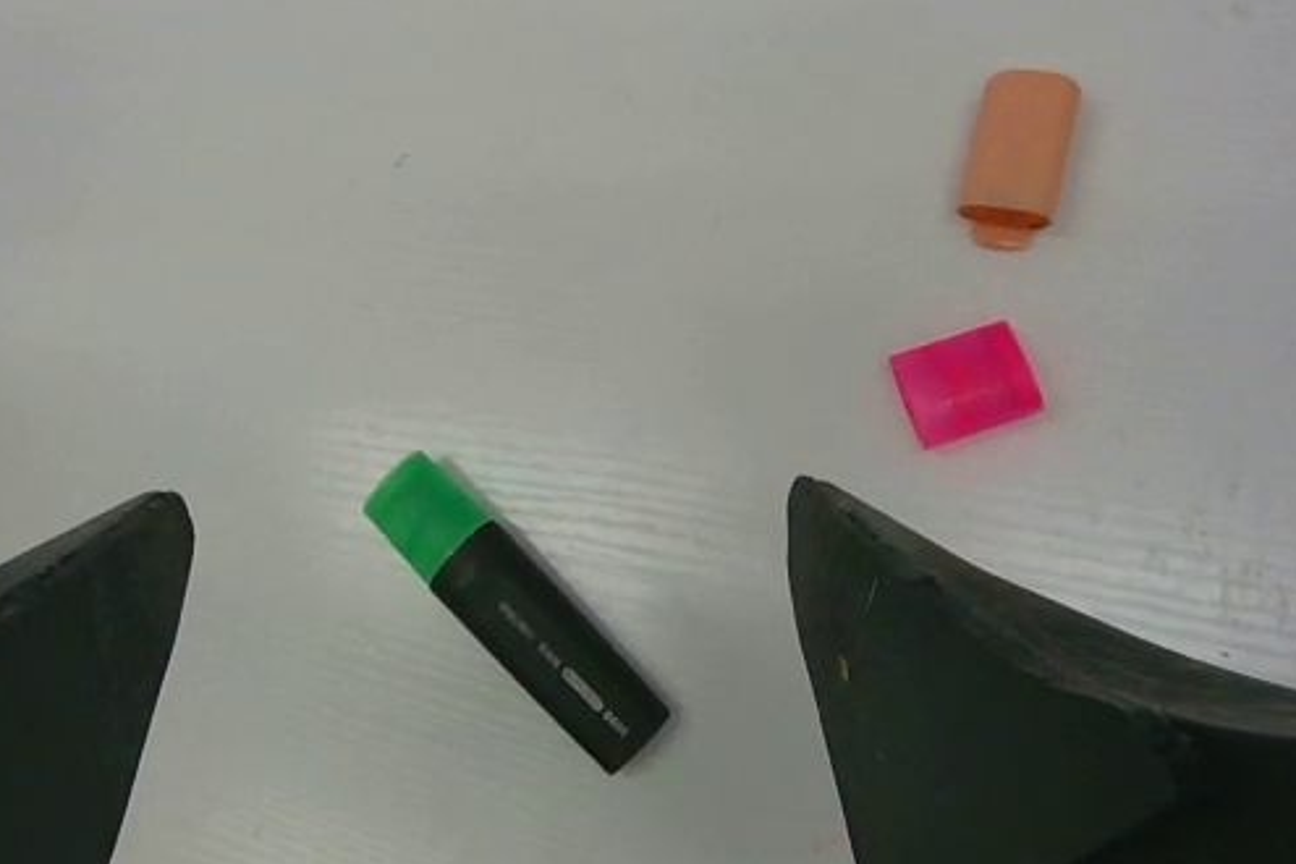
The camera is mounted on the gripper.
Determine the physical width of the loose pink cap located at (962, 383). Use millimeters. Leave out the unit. 31
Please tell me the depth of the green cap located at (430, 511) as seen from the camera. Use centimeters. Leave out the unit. 29.8
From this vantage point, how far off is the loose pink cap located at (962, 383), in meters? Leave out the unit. 0.257
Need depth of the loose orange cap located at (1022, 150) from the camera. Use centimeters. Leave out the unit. 25.9
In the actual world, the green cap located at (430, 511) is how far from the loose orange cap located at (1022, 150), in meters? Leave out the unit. 0.184
